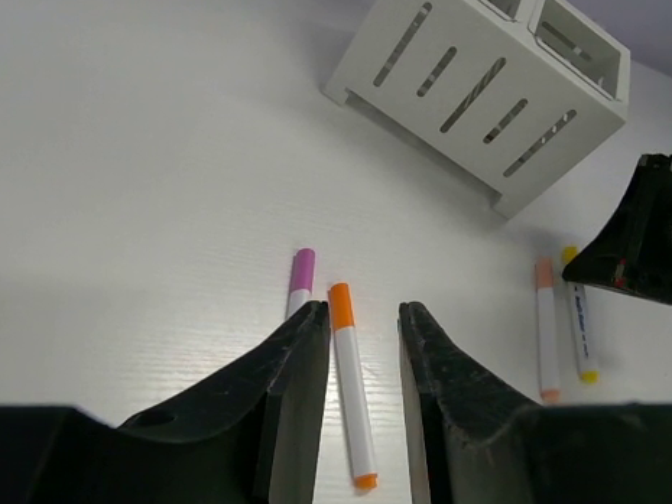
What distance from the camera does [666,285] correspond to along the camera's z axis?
0.374m

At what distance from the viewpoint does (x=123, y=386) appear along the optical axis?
0.944 feet

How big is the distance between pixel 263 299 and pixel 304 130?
0.474 feet

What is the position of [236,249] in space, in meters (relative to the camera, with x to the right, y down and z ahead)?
(-0.060, -0.002, 0.351)

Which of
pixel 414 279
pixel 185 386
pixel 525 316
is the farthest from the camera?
pixel 525 316

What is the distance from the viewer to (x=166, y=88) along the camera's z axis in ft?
1.275

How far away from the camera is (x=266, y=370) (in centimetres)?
9.6

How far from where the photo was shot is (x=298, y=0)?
49.6cm

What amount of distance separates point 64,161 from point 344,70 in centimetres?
20.5

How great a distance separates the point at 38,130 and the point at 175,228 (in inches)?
3.72

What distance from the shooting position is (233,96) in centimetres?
41.0

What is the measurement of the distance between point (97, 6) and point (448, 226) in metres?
0.294

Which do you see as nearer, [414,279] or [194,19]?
[414,279]

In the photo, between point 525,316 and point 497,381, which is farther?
point 525,316

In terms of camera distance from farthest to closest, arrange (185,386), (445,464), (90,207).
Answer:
(90,207) > (185,386) > (445,464)

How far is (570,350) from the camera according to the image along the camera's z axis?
42.4 cm

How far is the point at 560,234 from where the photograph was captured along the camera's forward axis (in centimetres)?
48.9

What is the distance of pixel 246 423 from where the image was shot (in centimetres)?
7.1

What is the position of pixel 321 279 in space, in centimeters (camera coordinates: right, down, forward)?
(-0.9, 1.8, 36.4)

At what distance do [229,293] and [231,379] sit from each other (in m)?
0.245

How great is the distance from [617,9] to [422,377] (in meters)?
0.765

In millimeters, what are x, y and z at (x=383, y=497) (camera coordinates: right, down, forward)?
(27, 136, 311)

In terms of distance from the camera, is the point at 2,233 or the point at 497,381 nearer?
the point at 497,381
